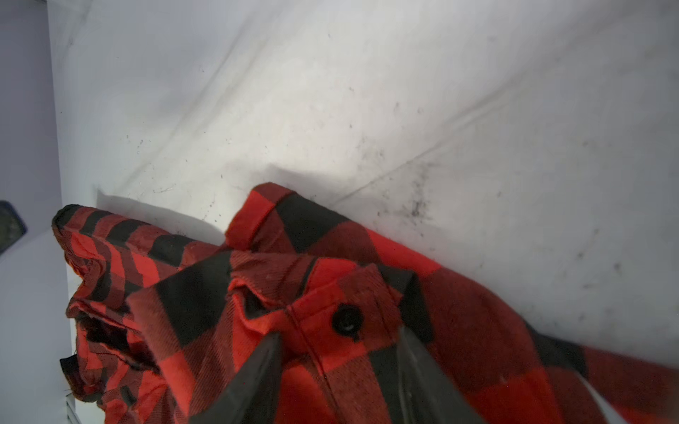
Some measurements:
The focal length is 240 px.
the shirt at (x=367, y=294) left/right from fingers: 0.5 inches right
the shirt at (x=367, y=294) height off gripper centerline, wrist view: 0.6 inches up
